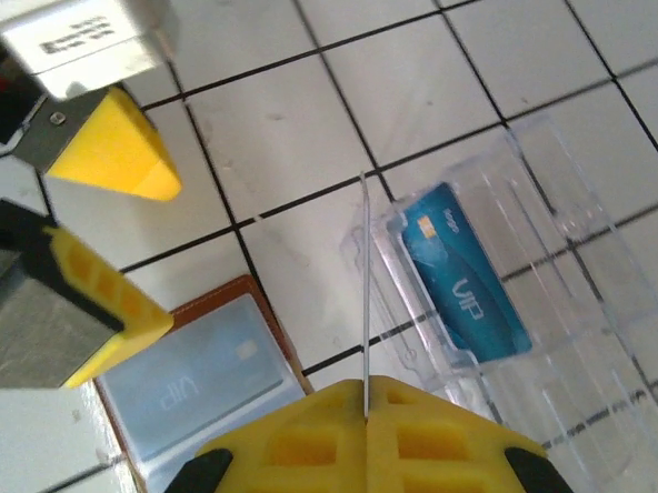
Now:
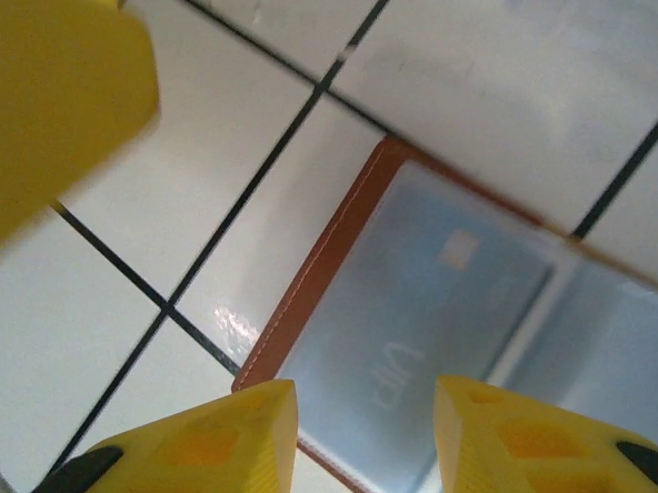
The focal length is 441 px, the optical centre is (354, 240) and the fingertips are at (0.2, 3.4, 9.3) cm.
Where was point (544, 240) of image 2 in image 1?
[287, 366]
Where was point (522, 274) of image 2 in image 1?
[267, 377]
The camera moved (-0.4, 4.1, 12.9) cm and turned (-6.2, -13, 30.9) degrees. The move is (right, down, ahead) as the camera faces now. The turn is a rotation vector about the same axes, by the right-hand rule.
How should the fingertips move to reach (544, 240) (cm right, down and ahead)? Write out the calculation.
Same point in image 1: (287, 366)
Lens distortion: small
Corrected for the turn = (287, 366) rotated by (6.2, 13, -30.9) degrees = (444, 308)
Parallax in x = 444 - 544 = -100 px
Pixels from centre = 444 - 354 = 90 px
Depth = (focal length * move right - pixels from centre * move ahead) / parallax = (441 * (-0.4) - 90 * 12.9) / (-100) = (-176.4 - 1161) / (-100) = -1337.4 / (-100) = 13.4 cm
Right of the camera = (x - centre x) * depth / focal length = (544 - 354) * 13.4 / 441 = 5.8 cm
Down from the camera = (y - centre y) * depth / focal length = (240 - 240) * 13.4 / 441 = 0.0 cm
Offset = (right, down, depth) - fingertips = (5.8, 0.0, 13.4) - (0.2, 3.4, 9.3) = (5.6, -3.4, 4.1) cm
Between the fingers? no
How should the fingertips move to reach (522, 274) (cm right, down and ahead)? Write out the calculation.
Same point in image 1: (267, 377)
Lens distortion: small
Corrected for the turn = (267, 377) rotated by (6.2, 13, -30.9) degrees = (432, 326)
Parallax in x = 432 - 522 = -90 px
Pixels from centre = 432 - 354 = 78 px
Depth = (focal length * move right - pixels from centre * move ahead) / parallax = (441 * (-0.4) - 78 * 12.9) / (-90) = (-176.4 - 1006.2) / (-90) = -1182.6 / (-90) = 13.1 cm
Right of the camera = (x - centre x) * depth / focal length = (522 - 354) * 13.1 / 441 = 5.0 cm
Down from the camera = (y - centre y) * depth / focal length = (274 - 240) * 13.1 / 441 = 1.0 cm
Offset = (right, down, depth) - fingertips = (5.0, 1.0, 13.1) - (0.2, 3.4, 9.3) = (4.8, -2.4, 3.8) cm
Between the fingers? no
